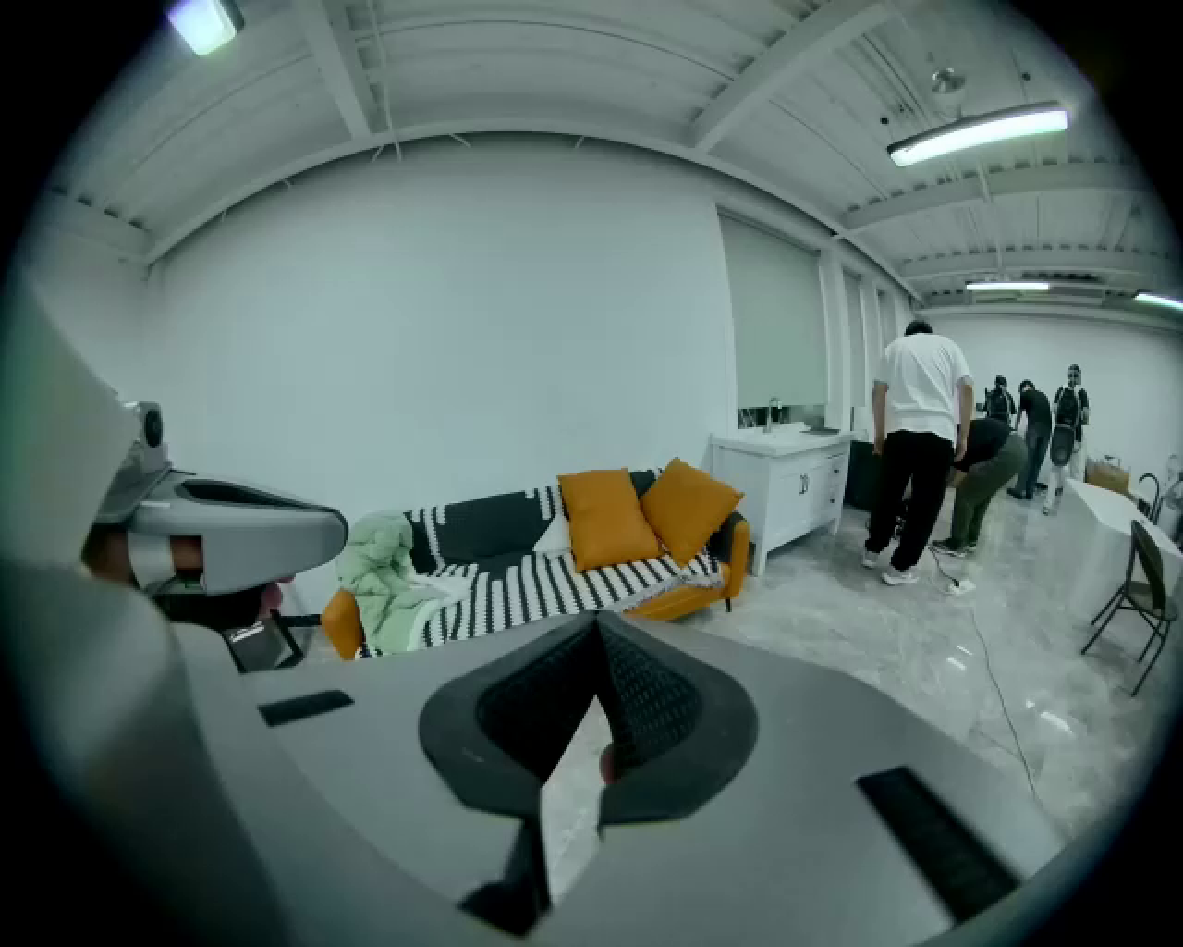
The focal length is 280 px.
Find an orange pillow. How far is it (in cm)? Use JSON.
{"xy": [610, 531], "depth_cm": 121.9}
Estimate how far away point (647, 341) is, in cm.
149.9
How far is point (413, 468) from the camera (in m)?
1.27
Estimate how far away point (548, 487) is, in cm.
147.0
